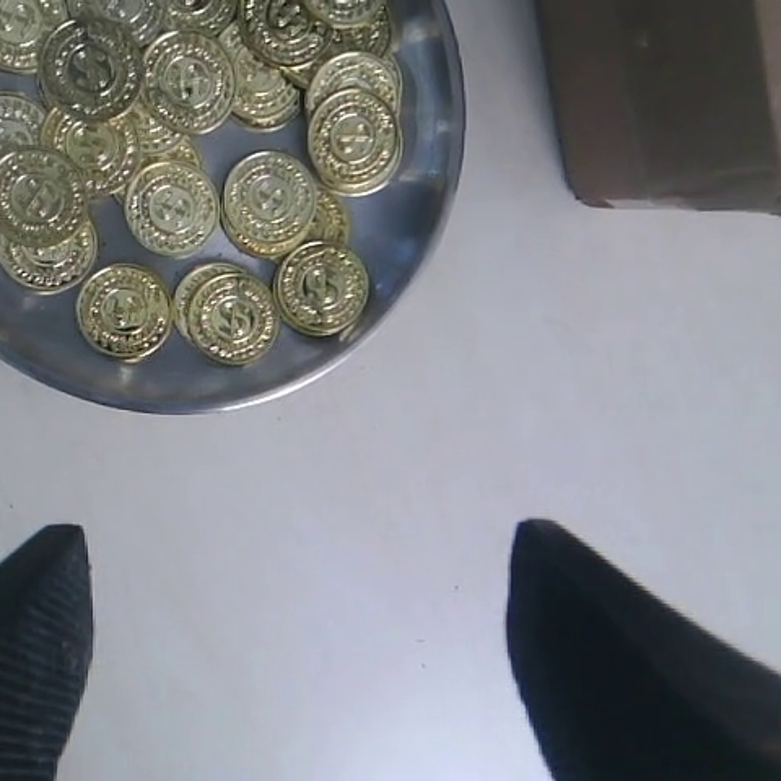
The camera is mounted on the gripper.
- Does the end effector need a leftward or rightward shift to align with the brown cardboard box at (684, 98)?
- right
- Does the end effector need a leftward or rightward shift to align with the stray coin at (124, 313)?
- left
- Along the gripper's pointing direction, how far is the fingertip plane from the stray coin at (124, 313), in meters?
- 0.177m
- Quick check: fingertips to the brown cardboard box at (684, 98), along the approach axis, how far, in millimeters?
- 151mm
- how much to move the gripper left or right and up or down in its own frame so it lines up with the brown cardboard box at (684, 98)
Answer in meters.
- right 0.116m, then up 0.062m
